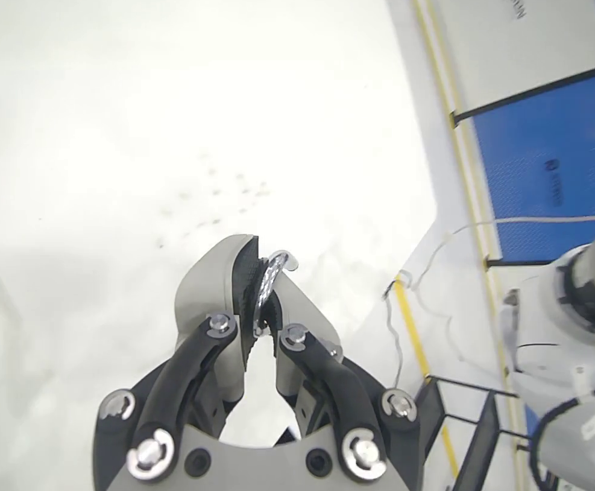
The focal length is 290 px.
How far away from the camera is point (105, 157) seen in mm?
180

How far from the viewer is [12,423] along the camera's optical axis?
0.441 ft

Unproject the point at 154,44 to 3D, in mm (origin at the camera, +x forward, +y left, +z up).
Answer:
(207, 107, 151)

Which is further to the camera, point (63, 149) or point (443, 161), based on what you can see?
point (443, 161)

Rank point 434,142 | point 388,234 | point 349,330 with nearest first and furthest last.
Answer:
point 349,330 → point 388,234 → point 434,142

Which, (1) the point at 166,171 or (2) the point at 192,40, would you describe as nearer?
(1) the point at 166,171

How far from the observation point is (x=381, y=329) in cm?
182.5

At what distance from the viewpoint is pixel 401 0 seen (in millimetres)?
2207

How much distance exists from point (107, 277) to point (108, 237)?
0.03 metres

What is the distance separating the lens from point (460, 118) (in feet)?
8.85

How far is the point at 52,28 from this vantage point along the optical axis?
0.16m

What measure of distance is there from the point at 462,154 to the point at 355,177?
294.5 centimetres

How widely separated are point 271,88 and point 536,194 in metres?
3.12

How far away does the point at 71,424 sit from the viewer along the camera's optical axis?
15.6 centimetres

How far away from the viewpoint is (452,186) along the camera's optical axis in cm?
274.0

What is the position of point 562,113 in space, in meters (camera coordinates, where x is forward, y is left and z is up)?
(2.254, -1.984, 0.985)

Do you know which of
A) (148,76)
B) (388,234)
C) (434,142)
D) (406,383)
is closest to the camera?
(148,76)

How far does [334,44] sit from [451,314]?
9.199 feet

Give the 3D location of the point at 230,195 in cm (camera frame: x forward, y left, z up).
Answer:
(25.2, 5.9, 4.4)

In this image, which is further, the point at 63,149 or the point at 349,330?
the point at 349,330

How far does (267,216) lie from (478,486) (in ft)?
6.76

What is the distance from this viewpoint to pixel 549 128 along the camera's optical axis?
7.721ft

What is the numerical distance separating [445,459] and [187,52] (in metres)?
3.21
